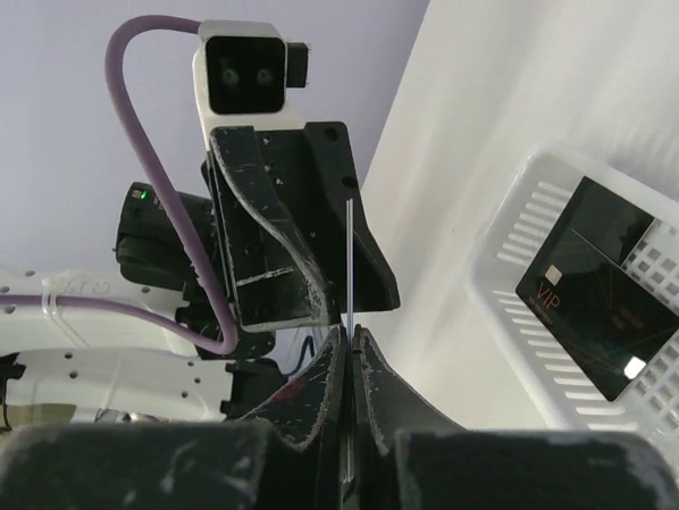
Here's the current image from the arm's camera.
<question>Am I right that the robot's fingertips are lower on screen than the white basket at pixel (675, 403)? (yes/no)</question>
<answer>No.</answer>
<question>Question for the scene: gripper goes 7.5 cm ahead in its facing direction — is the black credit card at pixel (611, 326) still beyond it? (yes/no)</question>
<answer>No.</answer>
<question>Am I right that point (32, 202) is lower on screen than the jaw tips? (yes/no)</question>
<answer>No.</answer>
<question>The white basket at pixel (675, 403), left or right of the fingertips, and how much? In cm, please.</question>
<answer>Right by 14 cm.</answer>
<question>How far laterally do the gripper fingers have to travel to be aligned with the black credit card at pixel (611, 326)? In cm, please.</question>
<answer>Right by 13 cm.</answer>
